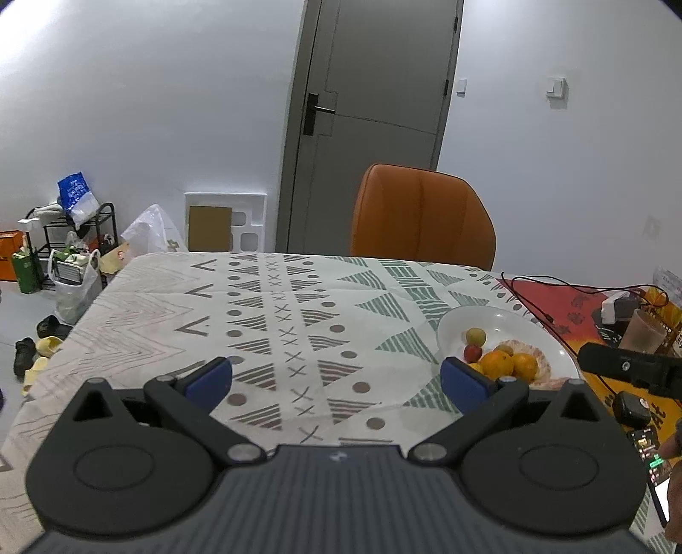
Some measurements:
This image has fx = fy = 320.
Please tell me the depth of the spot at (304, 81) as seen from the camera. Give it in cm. Somewhere near 138.3 centimeters.
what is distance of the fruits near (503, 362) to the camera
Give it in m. Depth: 0.316 meters.
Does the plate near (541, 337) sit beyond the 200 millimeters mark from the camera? Yep
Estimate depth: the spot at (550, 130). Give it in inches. Close to 34.8 inches.
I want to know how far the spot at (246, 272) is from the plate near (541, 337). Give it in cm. approx 45.5 centimeters
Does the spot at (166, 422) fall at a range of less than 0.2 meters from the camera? Yep
